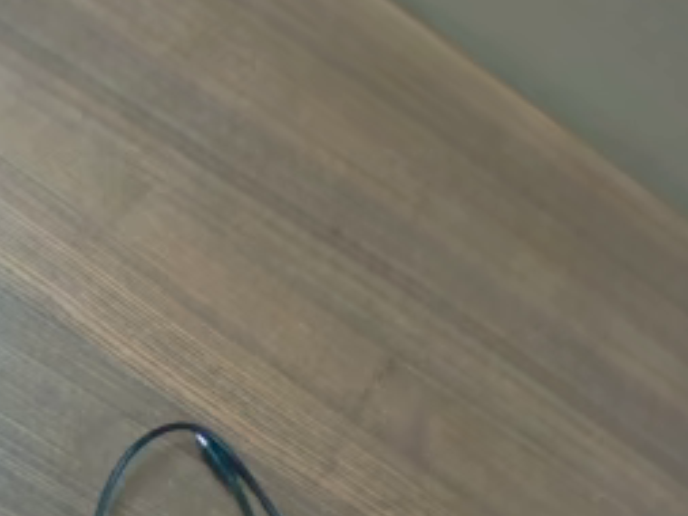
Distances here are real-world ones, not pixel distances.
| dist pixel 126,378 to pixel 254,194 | 6 inches |
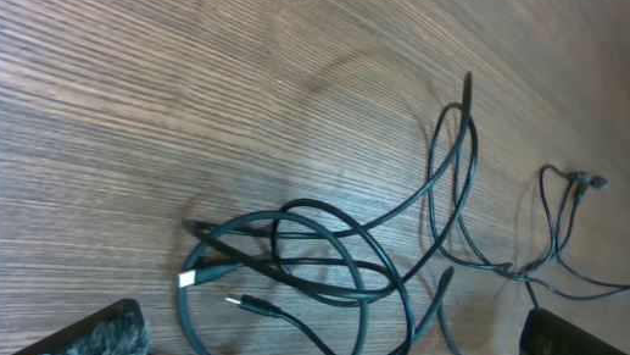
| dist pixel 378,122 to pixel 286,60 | 3 inches |
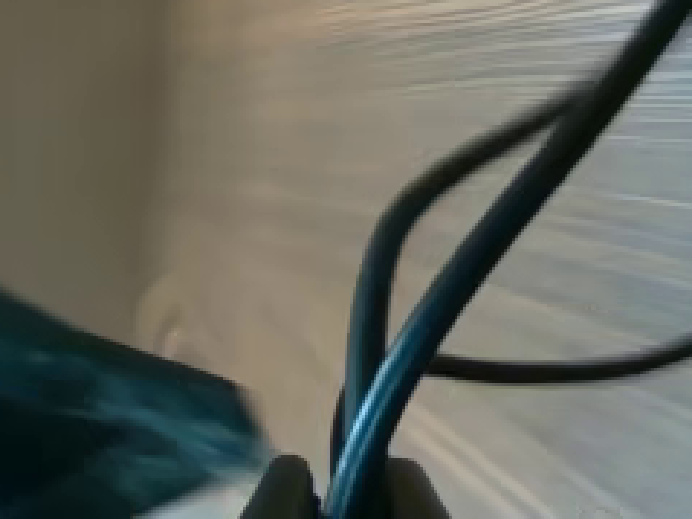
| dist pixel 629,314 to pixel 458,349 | 3 inches |
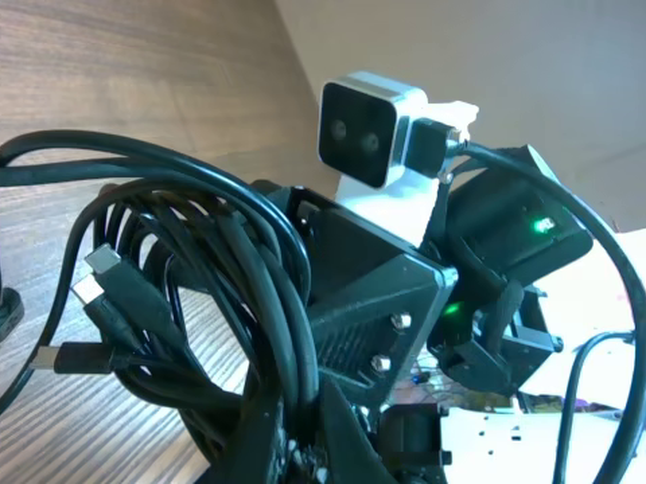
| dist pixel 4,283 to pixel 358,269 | 10 inches |
